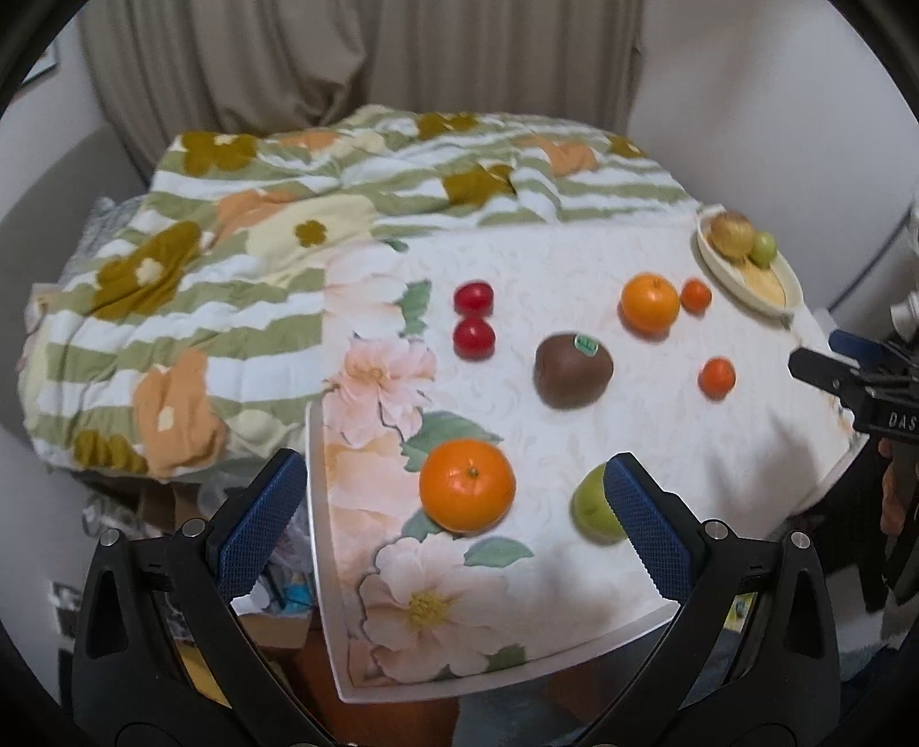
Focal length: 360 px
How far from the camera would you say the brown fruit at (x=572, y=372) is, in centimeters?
approx. 24cm
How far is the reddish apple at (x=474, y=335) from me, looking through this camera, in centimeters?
approx. 27cm
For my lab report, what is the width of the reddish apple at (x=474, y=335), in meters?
approx. 0.03m
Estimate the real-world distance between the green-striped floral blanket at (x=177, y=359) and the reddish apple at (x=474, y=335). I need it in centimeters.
approx. 56cm
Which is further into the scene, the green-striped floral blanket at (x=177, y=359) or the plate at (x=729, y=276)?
the green-striped floral blanket
